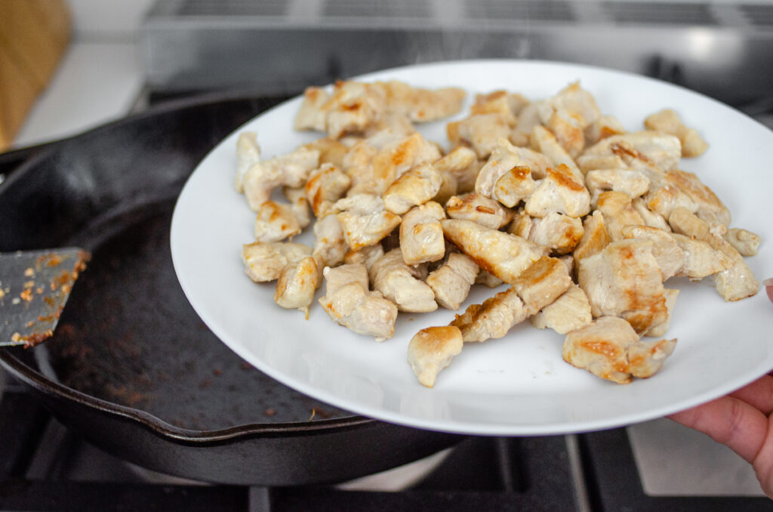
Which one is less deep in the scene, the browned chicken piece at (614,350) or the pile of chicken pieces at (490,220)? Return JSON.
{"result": "browned chicken piece"}
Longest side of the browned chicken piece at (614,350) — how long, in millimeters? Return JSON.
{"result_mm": 41}
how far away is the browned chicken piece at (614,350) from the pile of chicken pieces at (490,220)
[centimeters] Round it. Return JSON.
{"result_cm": 9}
